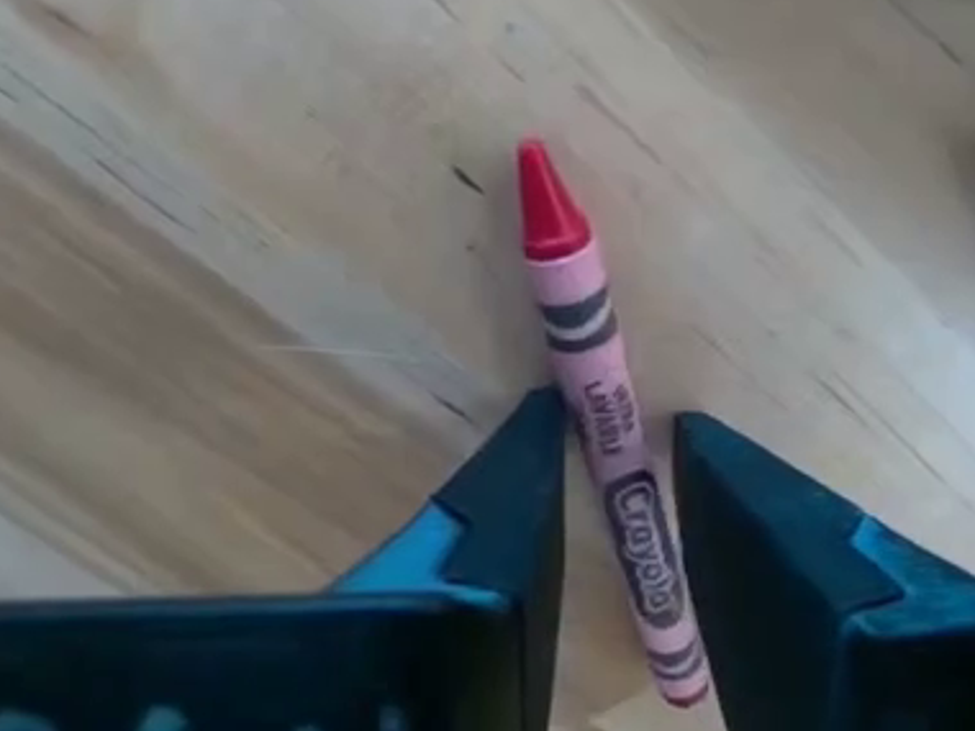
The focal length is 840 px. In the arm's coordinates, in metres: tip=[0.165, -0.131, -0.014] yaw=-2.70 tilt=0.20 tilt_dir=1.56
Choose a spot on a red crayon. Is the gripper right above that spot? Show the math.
Red crayon: at (586, 350)
Spot straight below the gripper: (642, 440)
Gap right in the image ≈ -0.007 m
Gap up in the image ≈ 0.018 m
Image right, in the arm's axes = (cos(yaw), sin(yaw)) = (cos(-2.70), sin(-2.70)) = (-0.904, -0.427)
Image up, in the arm's axes = (-sin(yaw), cos(yaw)) = (0.427, -0.904)
Move = gap right × image right + gap up × image up = -0.007 × (-0.904, -0.427) + 0.018 × (0.427, -0.904) = (0.014, -0.013) m
Goal = tip + move = (0.165, -0.131) + (0.014, -0.013) = (0.179, -0.144) m
Length of the move = √(0.014² + (-0.013)²) = 0.019 m
Lined up (within 0.02 m)? 0.019 < 0.02, so yes
